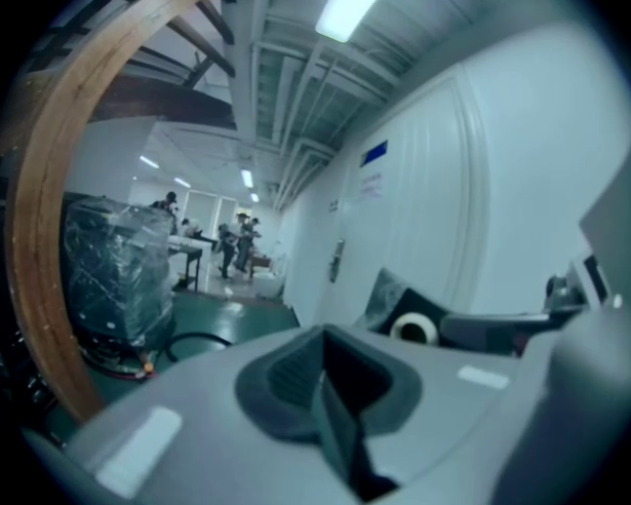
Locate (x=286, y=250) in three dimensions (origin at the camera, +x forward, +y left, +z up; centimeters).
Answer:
(351.0, 66.0, 3.4)

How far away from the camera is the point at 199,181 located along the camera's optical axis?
11.113 feet

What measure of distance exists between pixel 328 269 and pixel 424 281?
81.6cm

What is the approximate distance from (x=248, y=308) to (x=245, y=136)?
7.800 feet

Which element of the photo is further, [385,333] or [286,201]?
[286,201]

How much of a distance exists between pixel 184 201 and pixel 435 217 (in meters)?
5.427

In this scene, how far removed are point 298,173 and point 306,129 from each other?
94.0 cm

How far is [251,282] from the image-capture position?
3566mm

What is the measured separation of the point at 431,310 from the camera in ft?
0.470

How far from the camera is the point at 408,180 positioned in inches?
24.84

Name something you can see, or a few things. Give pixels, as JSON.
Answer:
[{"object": "white ring", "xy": [412, 321]}]

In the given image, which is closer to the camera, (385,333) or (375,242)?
(385,333)

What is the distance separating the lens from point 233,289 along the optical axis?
2921 mm

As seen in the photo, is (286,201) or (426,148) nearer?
(426,148)

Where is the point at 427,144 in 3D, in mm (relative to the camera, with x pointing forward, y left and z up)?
(529, -518, 506)

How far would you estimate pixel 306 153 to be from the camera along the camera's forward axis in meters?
1.805

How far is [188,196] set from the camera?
3628 mm

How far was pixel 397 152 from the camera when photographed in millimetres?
713
